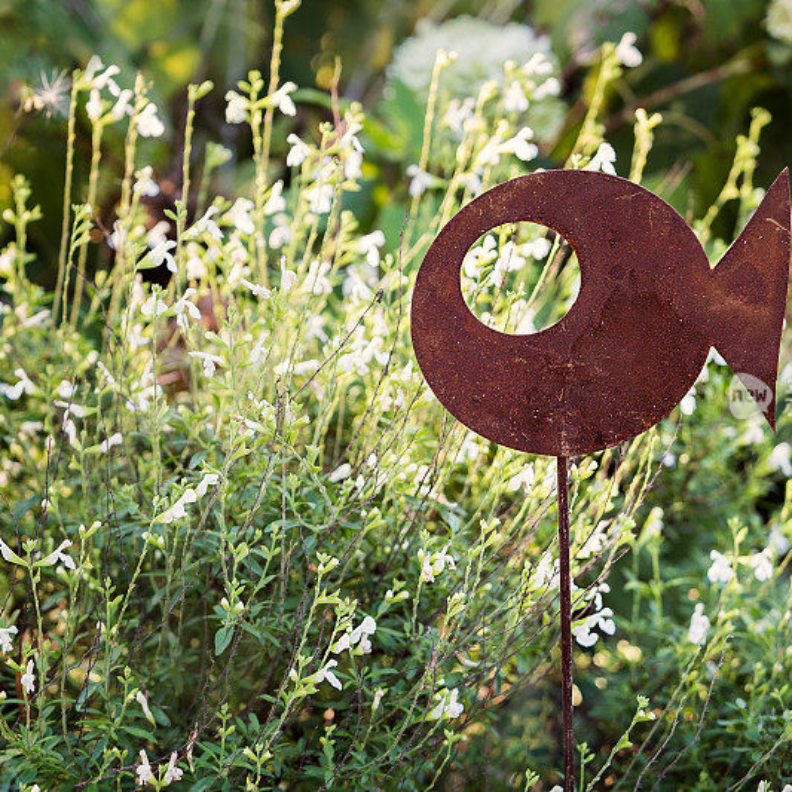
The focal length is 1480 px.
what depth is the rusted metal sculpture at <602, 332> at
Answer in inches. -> 32
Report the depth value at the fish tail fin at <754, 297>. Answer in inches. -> 33
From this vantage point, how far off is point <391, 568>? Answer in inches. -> 35
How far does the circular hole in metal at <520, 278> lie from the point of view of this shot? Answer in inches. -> 37
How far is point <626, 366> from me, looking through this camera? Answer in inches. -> 32
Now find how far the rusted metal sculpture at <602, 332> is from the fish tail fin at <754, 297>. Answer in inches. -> 4
